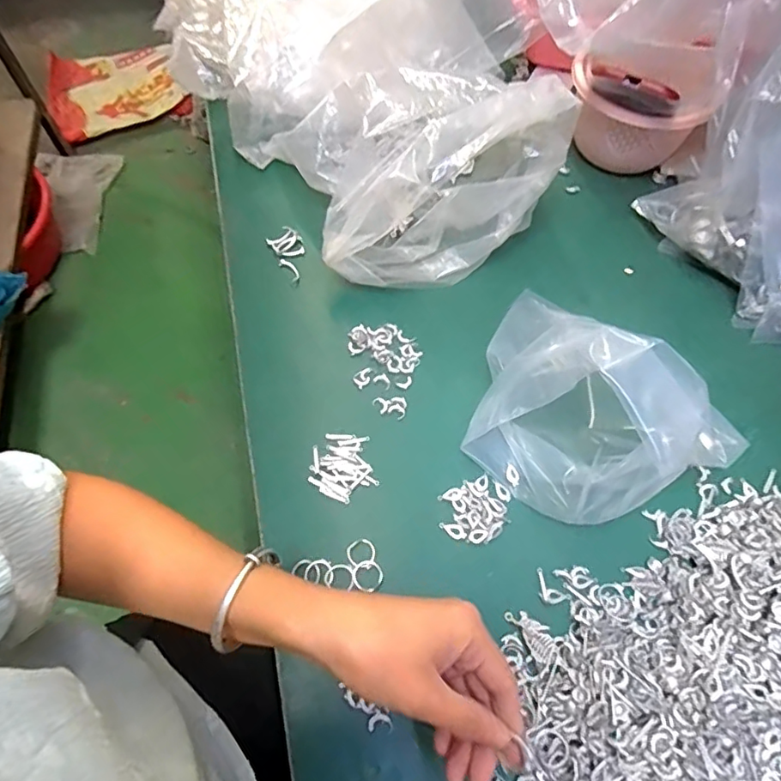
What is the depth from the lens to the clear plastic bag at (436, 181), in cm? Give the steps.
Opposite edges: (327, 265), (580, 103)
Real size across the view: about 26.1 cm
Apparent size = sqrt((580 - 327)^2 + (265 - 103)^2) = 300 px
Focal length: about 540 px
Depth = focal length * real size / apparent size = 540 * 26.1 / 300 = 47.0 cm
